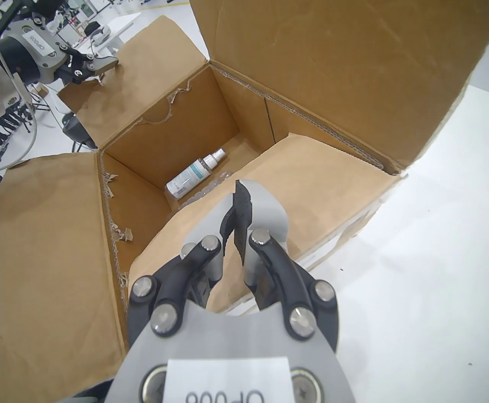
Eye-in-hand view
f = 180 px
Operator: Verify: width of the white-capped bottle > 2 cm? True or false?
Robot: True.
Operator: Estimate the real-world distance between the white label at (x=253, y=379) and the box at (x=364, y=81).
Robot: About 14.9 cm.
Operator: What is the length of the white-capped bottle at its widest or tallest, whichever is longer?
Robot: About 13.3 cm.
